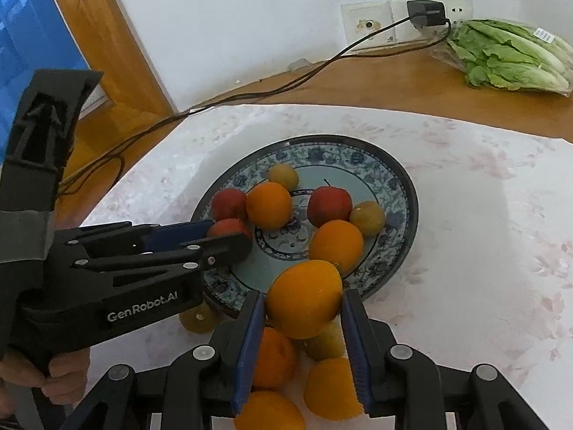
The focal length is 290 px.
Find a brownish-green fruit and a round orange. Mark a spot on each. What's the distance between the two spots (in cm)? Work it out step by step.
Brownish-green fruit: at (368, 216), depth ≈ 18.0 cm
Round orange: at (269, 202), depth ≈ 19.9 cm
Gap in the image plane ≈ 6.5 cm
Depth gap = 19.9 - 18.0 = 1.9 cm
Distance = √(gap in the image plane² + depth gap²) = √(6.5² + 1.9²) = 6.8 cm
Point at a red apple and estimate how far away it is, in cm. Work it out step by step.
Pixel: (328, 203)
Edge pixels: (307, 209), (351, 199)
Size in pixels = √((351 - 307)² + (209 - 199)²) = 45 px
True size ≈ 3.0 cm
Depth = focal length × true size / size in pixels = 290 × 3.0 / 45 = 19.3 cm
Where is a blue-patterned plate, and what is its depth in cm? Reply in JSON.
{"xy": [341, 161], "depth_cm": 24.5}
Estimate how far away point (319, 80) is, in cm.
39.7
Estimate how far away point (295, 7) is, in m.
0.371
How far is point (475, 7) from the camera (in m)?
0.366
